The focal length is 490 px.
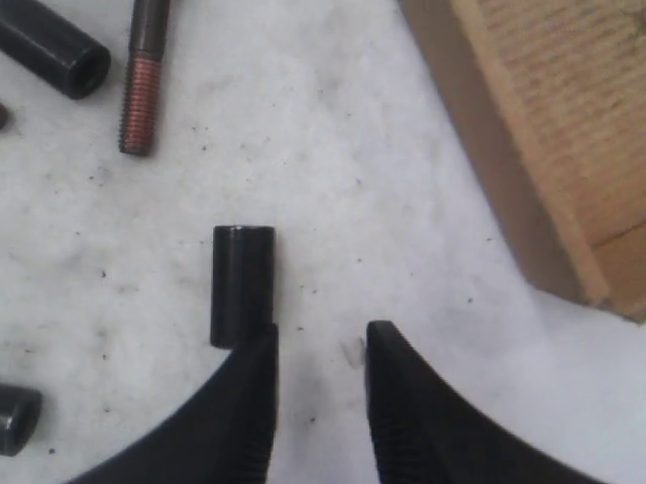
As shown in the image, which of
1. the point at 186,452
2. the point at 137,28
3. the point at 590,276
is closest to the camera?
the point at 186,452

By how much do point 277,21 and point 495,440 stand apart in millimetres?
129

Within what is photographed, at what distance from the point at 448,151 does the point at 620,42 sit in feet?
0.210

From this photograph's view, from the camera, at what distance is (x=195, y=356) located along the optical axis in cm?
15.0

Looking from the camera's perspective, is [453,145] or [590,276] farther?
[453,145]

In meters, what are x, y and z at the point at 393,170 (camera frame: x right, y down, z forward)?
(0.022, -0.015, 0.154)

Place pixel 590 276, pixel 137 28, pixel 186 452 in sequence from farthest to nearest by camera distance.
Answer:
pixel 137 28 → pixel 590 276 → pixel 186 452

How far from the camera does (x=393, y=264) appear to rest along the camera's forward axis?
0.153m

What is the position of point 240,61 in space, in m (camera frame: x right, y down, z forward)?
(-0.025, -0.048, 0.152)

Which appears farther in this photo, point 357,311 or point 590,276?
point 357,311

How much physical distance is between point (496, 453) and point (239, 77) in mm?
123

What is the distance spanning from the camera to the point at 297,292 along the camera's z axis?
152 mm

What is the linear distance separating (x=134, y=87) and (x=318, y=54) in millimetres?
55

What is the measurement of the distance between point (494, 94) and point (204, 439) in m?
0.092

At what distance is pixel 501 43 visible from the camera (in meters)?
0.154

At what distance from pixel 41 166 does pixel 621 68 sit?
0.590 feet

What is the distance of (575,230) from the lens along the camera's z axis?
11.3 cm

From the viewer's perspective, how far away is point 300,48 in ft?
0.501

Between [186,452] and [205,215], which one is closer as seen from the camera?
[186,452]

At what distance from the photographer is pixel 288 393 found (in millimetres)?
151

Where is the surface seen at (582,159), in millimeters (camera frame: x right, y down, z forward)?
(81, -18, 155)

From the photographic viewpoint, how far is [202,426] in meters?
0.074

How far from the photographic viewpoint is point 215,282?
0.139 metres
